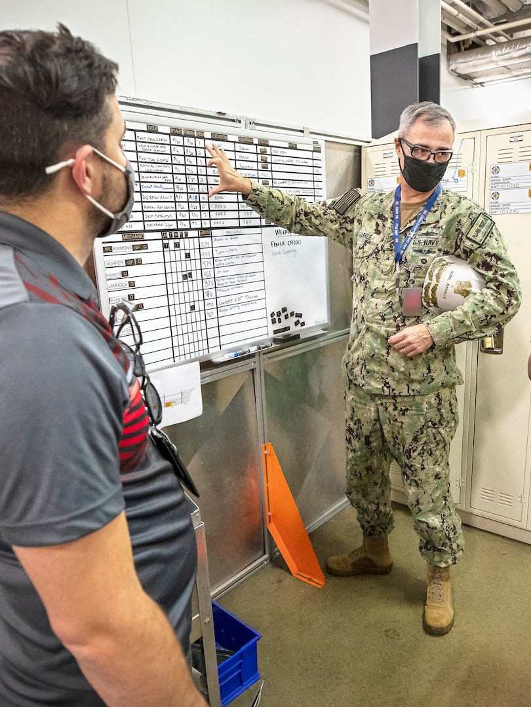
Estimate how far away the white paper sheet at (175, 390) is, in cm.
187.6
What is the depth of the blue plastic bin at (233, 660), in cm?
174.2
